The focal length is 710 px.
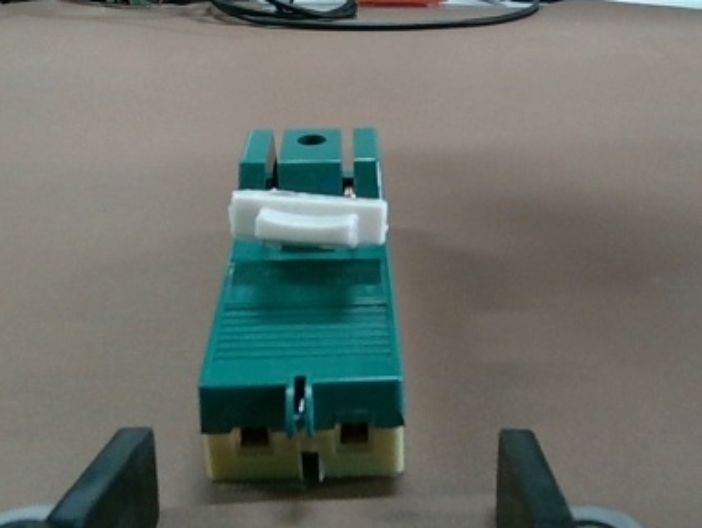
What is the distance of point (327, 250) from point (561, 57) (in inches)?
13.47

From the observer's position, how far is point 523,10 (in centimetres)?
57.2

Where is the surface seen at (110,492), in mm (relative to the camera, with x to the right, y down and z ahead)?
(-43, 41, 131)

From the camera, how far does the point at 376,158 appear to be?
0.205 m

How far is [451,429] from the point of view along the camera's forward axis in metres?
0.177

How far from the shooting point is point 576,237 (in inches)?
10.15

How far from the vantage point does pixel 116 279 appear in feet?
0.789

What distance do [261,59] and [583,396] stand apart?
0.353 m

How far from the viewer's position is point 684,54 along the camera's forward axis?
475 millimetres

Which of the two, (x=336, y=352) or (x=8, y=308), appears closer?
(x=336, y=352)

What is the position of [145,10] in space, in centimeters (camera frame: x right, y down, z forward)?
(-17.7, -22.0, 61.0)

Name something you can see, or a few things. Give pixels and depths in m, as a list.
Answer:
- switch (303, 345): 0.161 m

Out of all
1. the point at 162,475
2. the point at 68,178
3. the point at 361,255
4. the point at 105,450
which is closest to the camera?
the point at 105,450

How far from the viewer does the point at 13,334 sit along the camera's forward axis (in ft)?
0.707

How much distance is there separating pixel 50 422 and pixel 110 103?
0.252m

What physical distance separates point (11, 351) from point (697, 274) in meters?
0.217

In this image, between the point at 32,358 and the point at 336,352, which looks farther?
the point at 32,358

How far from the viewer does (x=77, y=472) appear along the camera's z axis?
169mm
